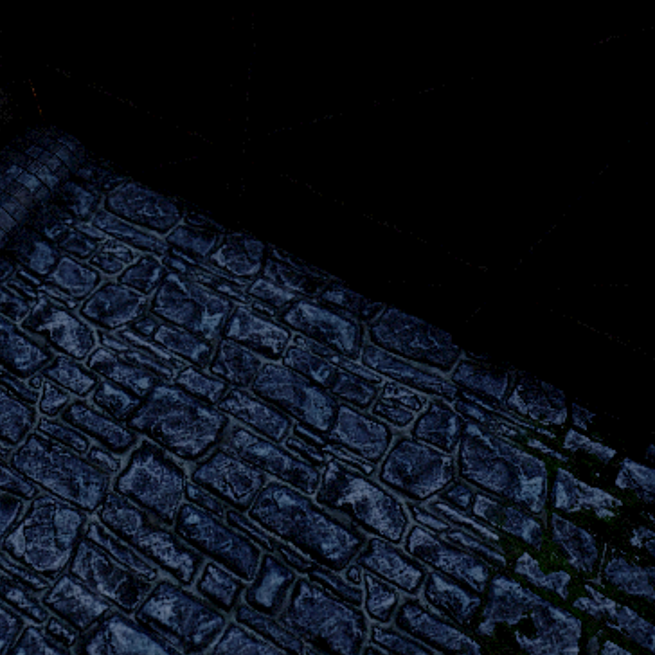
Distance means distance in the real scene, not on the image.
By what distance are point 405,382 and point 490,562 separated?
5.60 ft

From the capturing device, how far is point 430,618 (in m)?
5.59

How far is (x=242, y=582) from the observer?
5.39 m

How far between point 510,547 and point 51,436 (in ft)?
14.4

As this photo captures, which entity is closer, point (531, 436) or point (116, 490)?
point (116, 490)

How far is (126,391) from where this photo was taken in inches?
229

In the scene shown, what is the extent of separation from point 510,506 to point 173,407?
3.32 meters

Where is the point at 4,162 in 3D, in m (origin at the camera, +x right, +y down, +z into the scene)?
(-3.90, -1.96, 6.21)

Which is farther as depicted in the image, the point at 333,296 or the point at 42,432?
the point at 333,296

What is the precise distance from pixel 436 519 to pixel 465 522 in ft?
0.87

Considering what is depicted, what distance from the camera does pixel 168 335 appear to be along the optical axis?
6120 mm

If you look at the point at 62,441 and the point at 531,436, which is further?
the point at 531,436

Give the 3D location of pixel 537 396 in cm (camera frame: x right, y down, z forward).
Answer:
(209, 65, 662)

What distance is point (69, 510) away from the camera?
17.4ft

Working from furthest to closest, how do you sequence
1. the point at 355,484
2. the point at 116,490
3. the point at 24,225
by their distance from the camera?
the point at 24,225 → the point at 355,484 → the point at 116,490

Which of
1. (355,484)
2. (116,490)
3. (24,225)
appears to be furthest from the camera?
(24,225)

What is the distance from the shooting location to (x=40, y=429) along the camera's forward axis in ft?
18.0

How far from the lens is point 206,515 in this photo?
5524mm

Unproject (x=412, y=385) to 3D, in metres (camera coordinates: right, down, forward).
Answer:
(0.83, 0.56, 6.41)

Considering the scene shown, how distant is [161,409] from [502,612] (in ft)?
11.4

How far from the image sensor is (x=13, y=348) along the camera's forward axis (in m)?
5.74

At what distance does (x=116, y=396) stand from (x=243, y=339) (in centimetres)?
145

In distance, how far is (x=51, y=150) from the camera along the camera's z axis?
6420mm
